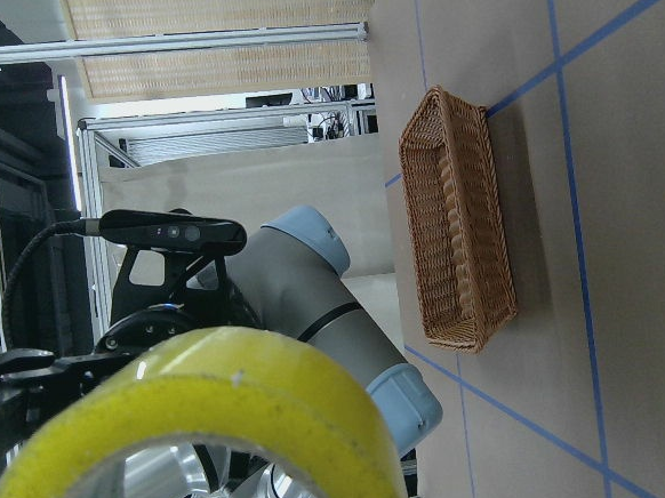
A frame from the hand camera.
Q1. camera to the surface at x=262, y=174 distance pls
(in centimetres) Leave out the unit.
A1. 186.5

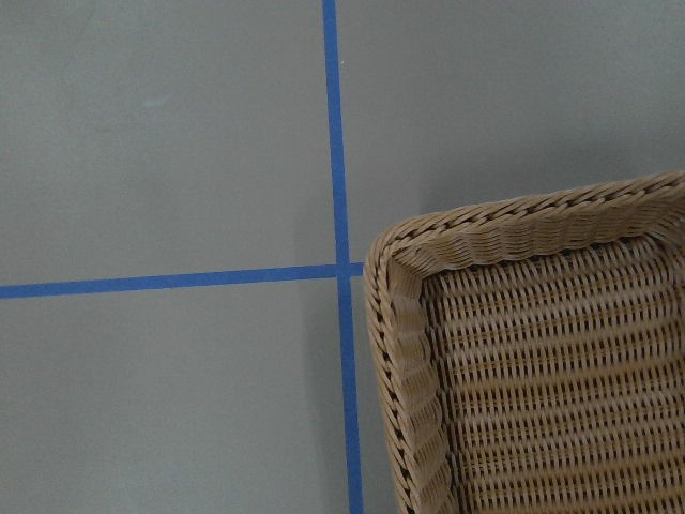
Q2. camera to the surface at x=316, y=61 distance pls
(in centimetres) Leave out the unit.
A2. 37.9

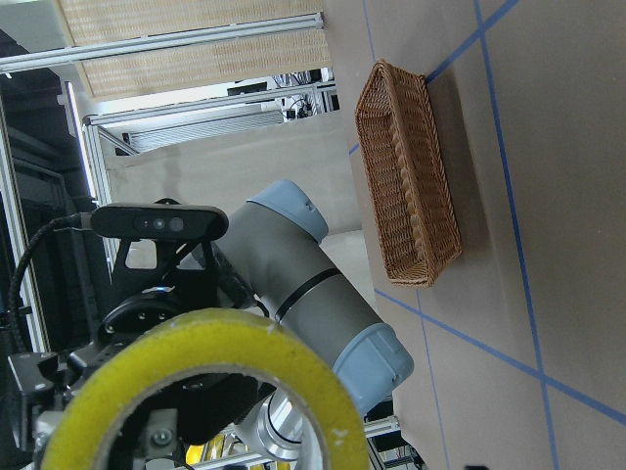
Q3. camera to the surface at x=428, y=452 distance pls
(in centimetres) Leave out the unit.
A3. 103.5

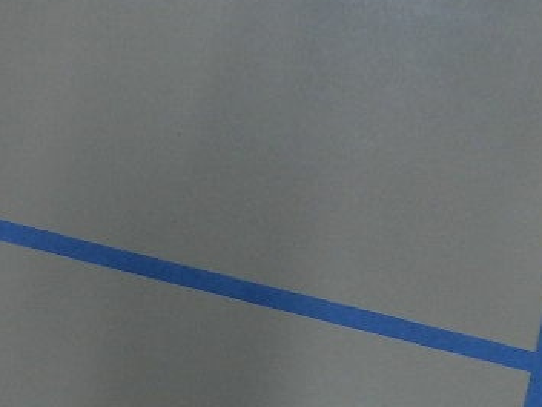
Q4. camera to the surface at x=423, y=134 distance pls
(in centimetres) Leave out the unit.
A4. 34.6

